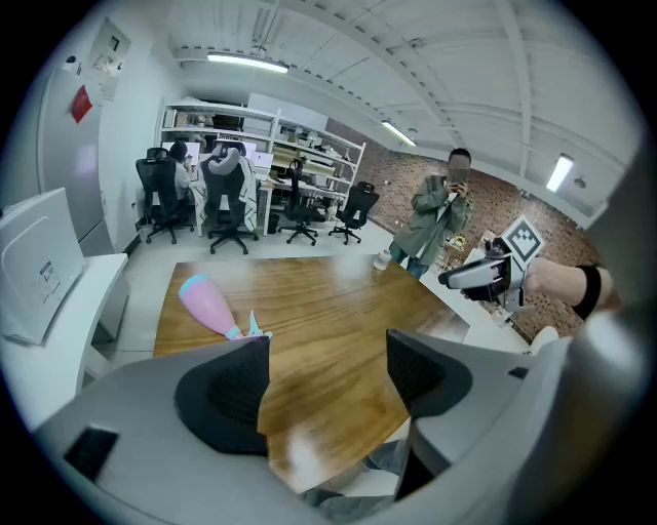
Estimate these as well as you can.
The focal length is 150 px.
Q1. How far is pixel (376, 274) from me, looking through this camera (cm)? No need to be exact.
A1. approximately 69 cm

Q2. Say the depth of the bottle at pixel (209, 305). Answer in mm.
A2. approximately 258 mm

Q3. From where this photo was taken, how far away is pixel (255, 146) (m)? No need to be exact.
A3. approximately 1.88 m

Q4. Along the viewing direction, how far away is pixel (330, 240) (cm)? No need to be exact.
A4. approximately 277 cm

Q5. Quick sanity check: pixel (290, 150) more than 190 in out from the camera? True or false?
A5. false

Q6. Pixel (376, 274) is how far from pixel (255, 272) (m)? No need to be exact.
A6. approximately 0.50 m

